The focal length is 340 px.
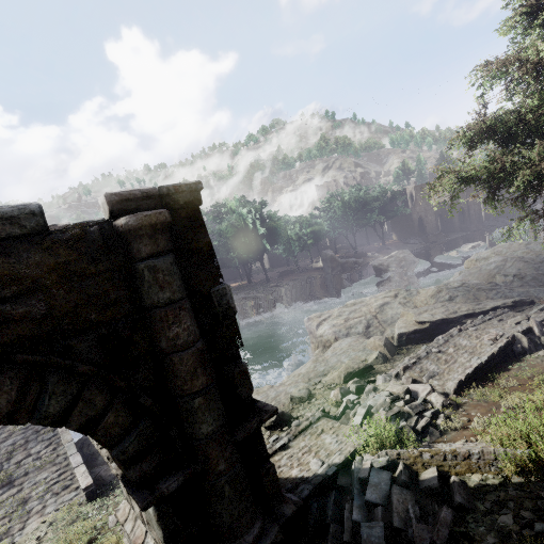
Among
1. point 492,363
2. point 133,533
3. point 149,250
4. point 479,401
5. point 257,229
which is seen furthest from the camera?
point 257,229

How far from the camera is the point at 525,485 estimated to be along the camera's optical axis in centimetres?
541

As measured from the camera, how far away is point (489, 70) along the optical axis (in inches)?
466

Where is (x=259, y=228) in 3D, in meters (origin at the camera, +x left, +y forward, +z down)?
(1.56, 43.14, -5.42)

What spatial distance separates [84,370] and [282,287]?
4171 centimetres

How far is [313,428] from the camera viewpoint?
8.59 meters

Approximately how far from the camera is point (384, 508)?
5.45 metres

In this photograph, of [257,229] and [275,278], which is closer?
[257,229]

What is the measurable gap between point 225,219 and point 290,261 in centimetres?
2789

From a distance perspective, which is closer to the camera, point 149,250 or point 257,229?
point 149,250

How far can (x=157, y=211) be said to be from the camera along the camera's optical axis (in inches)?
170

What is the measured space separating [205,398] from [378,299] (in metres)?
16.8

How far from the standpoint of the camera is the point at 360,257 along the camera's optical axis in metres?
59.4

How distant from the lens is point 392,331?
17.5 m

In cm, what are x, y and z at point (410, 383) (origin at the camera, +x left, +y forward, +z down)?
(-414, 1021, 335)

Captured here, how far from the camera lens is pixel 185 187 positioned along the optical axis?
490 cm

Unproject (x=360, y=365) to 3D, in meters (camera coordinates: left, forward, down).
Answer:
(-3.23, 12.49, 3.43)

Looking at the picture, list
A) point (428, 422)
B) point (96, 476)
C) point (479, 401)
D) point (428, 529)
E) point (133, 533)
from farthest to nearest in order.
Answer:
point (96, 476) → point (479, 401) → point (428, 422) → point (133, 533) → point (428, 529)

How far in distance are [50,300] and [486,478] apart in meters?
7.33

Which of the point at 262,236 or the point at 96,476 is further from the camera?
the point at 262,236

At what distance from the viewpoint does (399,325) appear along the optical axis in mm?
15455

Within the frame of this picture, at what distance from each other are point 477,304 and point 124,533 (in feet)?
52.5

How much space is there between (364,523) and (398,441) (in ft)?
7.37
